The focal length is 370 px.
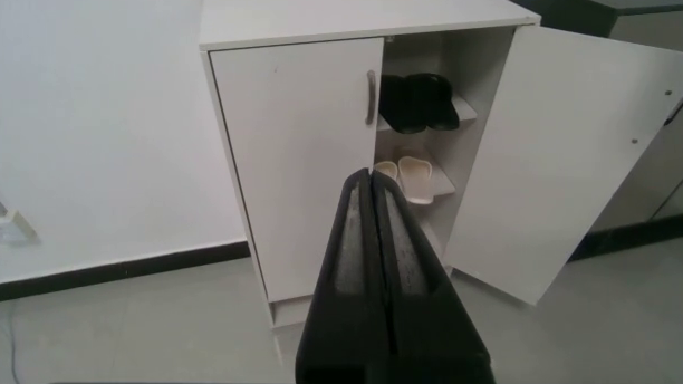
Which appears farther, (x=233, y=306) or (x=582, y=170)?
(x=233, y=306)

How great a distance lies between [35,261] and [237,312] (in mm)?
492

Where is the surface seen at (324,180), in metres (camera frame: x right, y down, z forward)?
(-0.027, -0.018, 0.593)

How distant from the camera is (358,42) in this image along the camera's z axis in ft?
1.509

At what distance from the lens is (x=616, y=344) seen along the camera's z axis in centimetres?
89.8

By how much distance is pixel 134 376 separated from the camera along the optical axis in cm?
78.9

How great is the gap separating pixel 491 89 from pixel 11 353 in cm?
115.5

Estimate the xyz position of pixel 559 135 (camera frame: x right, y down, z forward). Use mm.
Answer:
(337, -87, 571)

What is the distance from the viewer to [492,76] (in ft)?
1.982

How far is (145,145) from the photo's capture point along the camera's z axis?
0.751 meters

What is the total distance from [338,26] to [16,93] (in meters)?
0.583

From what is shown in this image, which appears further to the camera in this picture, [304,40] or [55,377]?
[55,377]

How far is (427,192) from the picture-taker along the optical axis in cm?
77.6

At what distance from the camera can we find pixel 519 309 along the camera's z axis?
95.3 centimetres

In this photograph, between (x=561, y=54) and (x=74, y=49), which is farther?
(x=74, y=49)

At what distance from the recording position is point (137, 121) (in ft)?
2.343

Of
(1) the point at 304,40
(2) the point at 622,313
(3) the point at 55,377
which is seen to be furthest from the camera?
(2) the point at 622,313

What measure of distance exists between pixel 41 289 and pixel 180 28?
0.776 meters

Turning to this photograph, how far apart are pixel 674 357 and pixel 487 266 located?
0.543 meters

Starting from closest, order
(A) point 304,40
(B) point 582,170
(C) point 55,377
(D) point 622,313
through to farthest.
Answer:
1. (A) point 304,40
2. (B) point 582,170
3. (C) point 55,377
4. (D) point 622,313

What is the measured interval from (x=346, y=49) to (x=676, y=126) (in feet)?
2.495

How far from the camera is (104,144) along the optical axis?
72.8cm

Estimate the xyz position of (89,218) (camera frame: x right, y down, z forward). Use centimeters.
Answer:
(-57.1, 6.0, 83.4)
